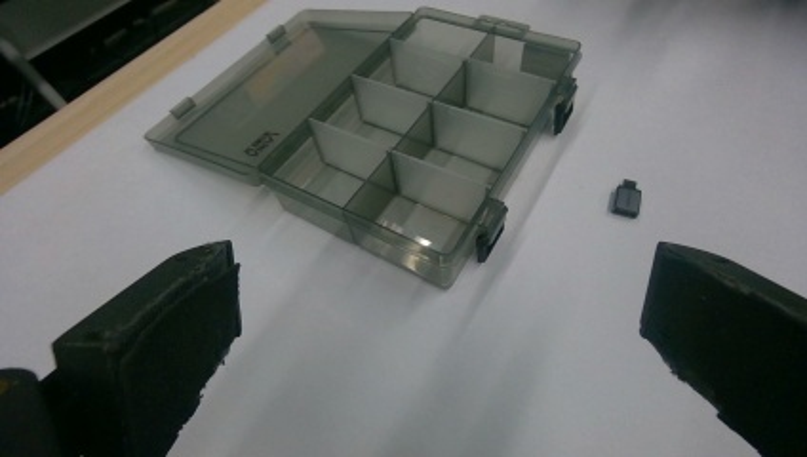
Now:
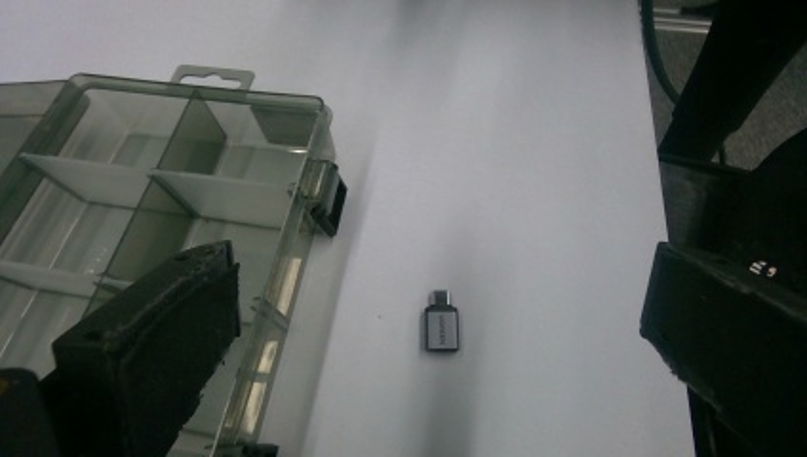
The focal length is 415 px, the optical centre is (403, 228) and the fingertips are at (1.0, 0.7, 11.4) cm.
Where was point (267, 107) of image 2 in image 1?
[536, 45]
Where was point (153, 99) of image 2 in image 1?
[461, 30]
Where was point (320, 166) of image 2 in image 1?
[570, 83]
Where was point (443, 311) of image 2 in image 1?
[631, 190]
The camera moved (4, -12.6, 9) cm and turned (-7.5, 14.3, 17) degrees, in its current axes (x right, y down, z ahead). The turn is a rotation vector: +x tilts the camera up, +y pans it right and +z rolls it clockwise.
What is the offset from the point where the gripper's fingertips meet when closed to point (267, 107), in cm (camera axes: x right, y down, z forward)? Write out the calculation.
Same point in image 1: (536, 45)
Lens distortion: small
Corrected for the turn = (536, 45) rotated by (7.5, -14.3, -17) degrees = (366, -34)
Disparity in y = -34 - 107 = -141 px
Pixels from centre = -34 - 228 = -262 px
Depth = (focal length × move down - pixels from centre × move ahead) / disparity = (415 × (-12.6) - (-262) × 9) / (-141) = (-5229 - (-2358)) / (-141) = -2871 / (-141) = 20.4 cm
Right of the camera = (x - centre x) × depth / focal length = (267 - 403) × 20.4 / 415 = -6.7 cm
Down from the camera = (y - centre y) × depth / focal length = (107 - 228) × 20.4 / 415 = -5.9 cm
Offset = (right, down, depth) - fingertips = (-6.7, -5.9, 20.4) - (1.0, 0.7, 11.4) = (-7.7, -6.6, 9.0) cm
Between the fingers? no
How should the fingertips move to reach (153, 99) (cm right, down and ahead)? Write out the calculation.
Same point in image 1: (461, 30)
Lens distortion: small
Corrected for the turn = (461, 30) rotated by (7.5, -14.3, -17) degrees = (284, -38)
Disparity in y = -38 - 99 = -137 px
Pixels from centre = -38 - 228 = -266 px
Depth = (focal length × move down - pixels from centre × move ahead) / disparity = (415 × (-12.6) - (-266) × 9) / (-137) = (-5229 - (-2394)) / (-137) = -2835 / (-137) = 20.7 cm
Right of the camera = (x - centre x) × depth / focal length = (153 - 403) × 20.7 / 415 = -12.5 cm
Down from the camera = (y - centre y) × depth / focal length = (99 - 228) × 20.7 / 415 = -6.4 cm
Offset = (right, down, depth) - fingertips = (-12.5, -6.4, 20.7) - (1.0, 0.7, 11.4) = (-13.5, -7.1, 9.3) cm
Between the fingers? no
